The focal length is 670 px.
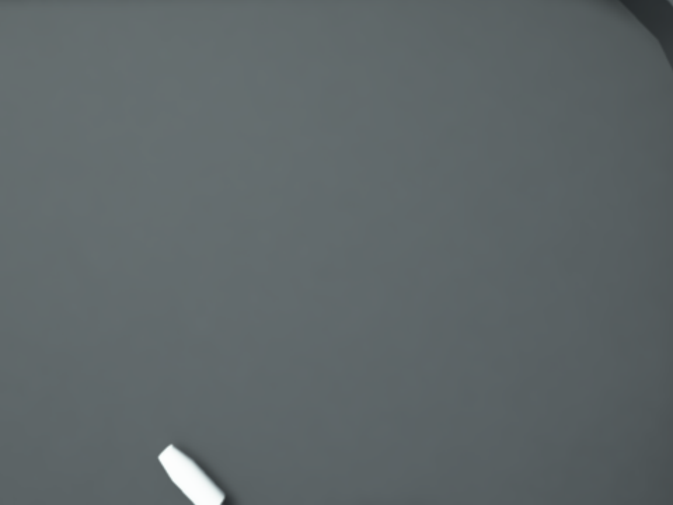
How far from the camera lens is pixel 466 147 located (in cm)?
19.1

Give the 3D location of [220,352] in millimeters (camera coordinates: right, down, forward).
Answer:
(-33, 29, 190)

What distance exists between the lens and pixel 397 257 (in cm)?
19.2

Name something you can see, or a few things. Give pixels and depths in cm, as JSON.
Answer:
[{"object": "tray", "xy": [288, 251], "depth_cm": 18.9}, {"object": "plug", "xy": [196, 486], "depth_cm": 18.5}]

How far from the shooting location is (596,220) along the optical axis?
195mm

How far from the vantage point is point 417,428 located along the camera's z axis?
196mm

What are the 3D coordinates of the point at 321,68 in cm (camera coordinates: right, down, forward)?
(-0.4, -5.1, 18.6)

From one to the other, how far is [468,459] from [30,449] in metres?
0.127

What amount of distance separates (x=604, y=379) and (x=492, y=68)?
0.095 meters

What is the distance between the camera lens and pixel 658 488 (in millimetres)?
204

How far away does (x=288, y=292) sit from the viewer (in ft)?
0.624

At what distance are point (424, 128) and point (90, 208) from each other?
96mm

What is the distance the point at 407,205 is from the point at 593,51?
0.219ft

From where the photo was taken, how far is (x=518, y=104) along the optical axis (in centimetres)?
19.1

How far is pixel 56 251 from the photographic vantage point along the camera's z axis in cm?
18.4
